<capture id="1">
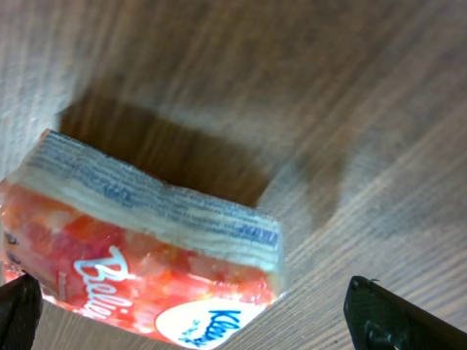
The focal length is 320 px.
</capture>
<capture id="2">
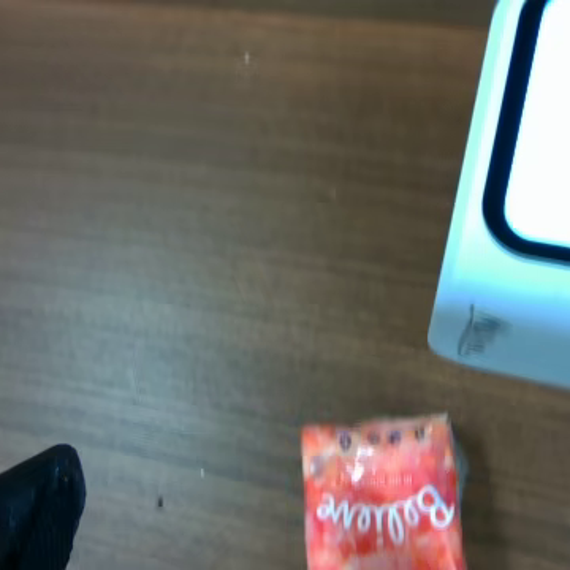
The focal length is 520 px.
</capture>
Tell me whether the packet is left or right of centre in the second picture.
right
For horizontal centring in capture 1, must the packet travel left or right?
right
